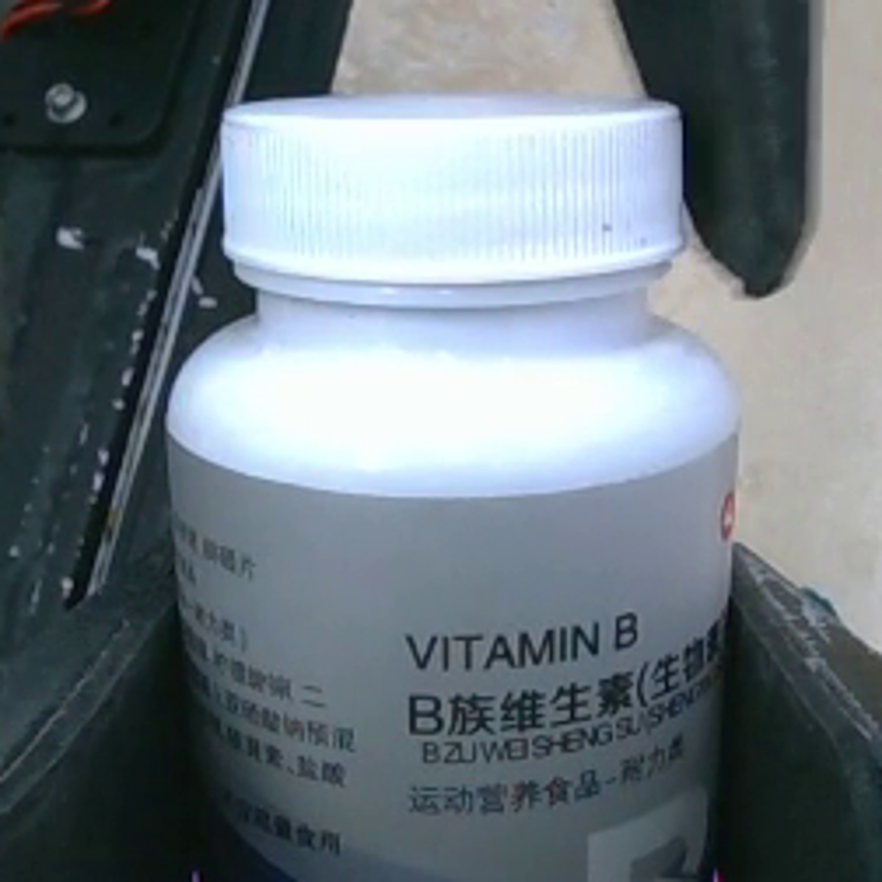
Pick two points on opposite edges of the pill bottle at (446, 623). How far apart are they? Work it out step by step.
Real size ≈ 4.5 cm
Endpoints: (183, 623), (722, 623)
Apparent size = 722 - 183 = 539 px
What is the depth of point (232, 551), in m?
0.11
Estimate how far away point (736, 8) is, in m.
0.11
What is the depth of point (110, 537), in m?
0.40
